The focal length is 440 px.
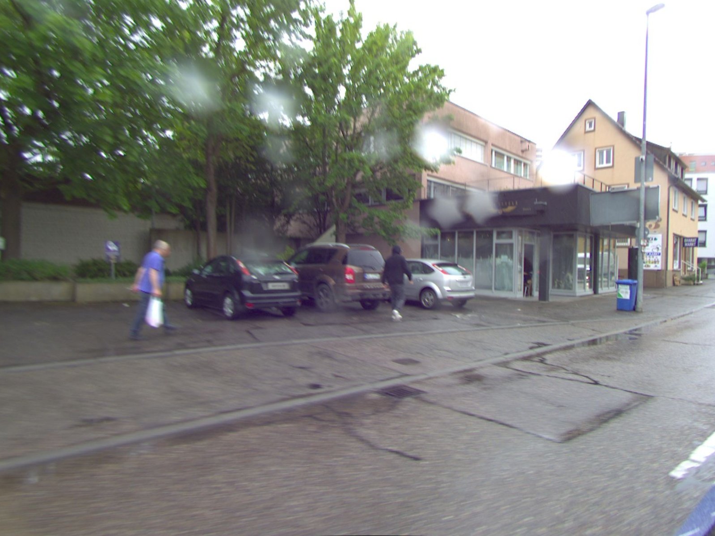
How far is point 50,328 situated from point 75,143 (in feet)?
15.4

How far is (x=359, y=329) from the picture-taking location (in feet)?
30.4

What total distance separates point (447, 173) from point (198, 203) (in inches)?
483

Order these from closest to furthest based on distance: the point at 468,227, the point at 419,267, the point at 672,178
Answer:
1. the point at 419,267
2. the point at 468,227
3. the point at 672,178

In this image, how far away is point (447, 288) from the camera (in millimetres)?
13064

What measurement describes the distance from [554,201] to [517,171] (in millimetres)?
13367

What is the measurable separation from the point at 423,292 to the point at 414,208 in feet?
28.8

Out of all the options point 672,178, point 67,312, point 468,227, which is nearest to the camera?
point 67,312

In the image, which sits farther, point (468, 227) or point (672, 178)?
point (672, 178)

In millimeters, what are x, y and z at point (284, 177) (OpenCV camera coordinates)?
(-3774, -4520, 23099)

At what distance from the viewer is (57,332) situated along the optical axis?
8.33 metres

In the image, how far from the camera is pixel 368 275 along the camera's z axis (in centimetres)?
1161

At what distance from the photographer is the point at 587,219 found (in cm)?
1664

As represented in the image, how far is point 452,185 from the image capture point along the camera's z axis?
24044mm

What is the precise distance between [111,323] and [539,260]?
55.1ft

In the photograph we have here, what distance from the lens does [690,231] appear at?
107 feet

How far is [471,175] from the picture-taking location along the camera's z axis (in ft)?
80.5

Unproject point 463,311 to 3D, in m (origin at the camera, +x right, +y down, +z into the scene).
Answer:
(3.10, 1.24, 12.83)

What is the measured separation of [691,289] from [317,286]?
82.2 feet

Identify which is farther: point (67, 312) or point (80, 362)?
point (80, 362)

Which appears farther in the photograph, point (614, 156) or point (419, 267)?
point (614, 156)

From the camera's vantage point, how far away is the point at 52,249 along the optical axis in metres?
17.1

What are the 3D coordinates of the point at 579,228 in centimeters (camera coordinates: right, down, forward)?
(1016, -176, 1989)
